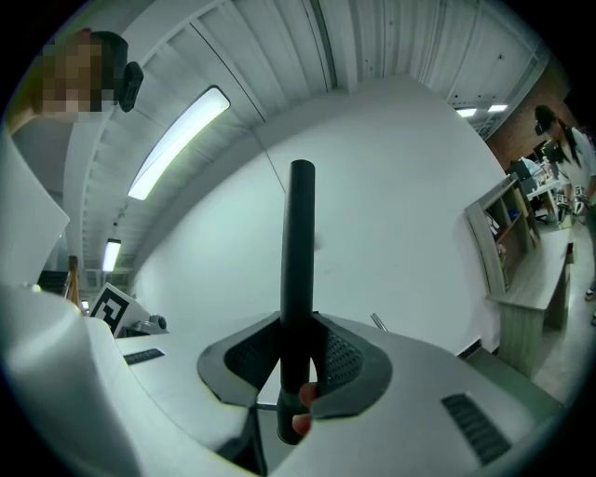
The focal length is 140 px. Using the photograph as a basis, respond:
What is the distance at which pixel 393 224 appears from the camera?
2.514ft

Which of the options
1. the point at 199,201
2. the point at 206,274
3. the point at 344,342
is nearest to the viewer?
the point at 344,342

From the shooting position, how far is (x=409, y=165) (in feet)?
2.523

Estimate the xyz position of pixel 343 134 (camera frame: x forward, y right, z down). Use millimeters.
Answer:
(934, 357, -841)

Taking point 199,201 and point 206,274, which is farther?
point 199,201

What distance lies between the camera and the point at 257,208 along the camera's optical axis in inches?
41.05

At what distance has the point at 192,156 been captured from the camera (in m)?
1.172

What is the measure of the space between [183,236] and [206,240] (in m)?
0.413

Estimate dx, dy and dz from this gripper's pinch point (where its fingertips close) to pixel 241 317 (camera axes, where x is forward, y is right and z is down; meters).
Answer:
(0.857, -0.428, 0.537)

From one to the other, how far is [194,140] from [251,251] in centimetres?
127.3

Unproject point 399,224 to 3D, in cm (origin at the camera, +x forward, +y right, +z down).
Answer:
(75.3, 62.5, -9.6)

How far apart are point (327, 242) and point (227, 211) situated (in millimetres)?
877

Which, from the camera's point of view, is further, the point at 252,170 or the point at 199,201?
the point at 199,201

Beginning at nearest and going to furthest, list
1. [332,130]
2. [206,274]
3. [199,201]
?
[332,130] → [206,274] → [199,201]

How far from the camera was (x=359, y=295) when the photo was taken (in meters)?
0.769

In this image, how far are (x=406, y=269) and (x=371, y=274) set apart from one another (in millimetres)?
223

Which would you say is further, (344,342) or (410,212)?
(410,212)

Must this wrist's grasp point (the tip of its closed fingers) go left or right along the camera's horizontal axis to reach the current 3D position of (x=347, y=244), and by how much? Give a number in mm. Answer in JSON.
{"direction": "right", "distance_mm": 310}

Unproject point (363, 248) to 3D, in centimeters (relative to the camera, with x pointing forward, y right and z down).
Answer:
(80.1, 39.4, 4.7)

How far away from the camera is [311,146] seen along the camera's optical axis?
39.10 inches

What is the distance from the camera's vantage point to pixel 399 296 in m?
0.699

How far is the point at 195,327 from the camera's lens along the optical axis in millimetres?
1097

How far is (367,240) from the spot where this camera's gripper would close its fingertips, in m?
0.816

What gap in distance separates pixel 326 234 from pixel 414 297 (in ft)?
2.234

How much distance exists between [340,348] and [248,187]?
4.047 feet

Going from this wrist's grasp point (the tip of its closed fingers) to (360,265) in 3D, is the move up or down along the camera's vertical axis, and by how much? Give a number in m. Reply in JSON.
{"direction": "down", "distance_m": 0.093}

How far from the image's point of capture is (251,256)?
1001 mm
